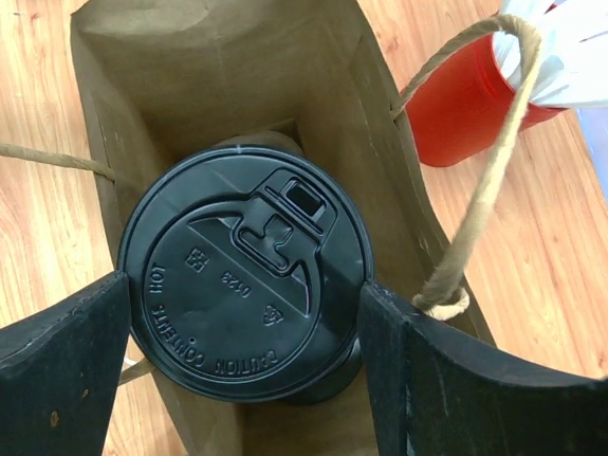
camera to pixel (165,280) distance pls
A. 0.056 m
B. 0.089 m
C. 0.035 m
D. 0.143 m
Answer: D. 0.143 m
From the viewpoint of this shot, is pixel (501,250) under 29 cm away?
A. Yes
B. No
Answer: B. No
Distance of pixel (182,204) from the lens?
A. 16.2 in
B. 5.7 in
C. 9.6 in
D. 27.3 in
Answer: B. 5.7 in
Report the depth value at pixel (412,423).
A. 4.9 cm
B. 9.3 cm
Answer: B. 9.3 cm
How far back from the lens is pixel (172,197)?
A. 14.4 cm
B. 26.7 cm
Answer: A. 14.4 cm
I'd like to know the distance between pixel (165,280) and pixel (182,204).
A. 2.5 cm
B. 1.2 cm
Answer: A. 2.5 cm
